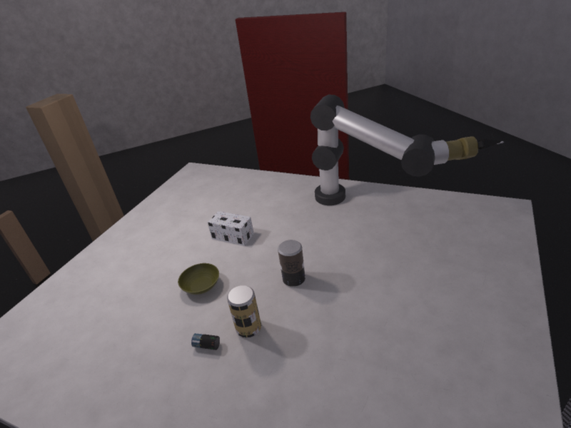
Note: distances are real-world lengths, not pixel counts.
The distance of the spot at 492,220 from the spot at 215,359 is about 94 centimetres.
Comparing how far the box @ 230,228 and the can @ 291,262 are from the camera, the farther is the box.
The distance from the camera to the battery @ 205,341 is 93 centimetres.
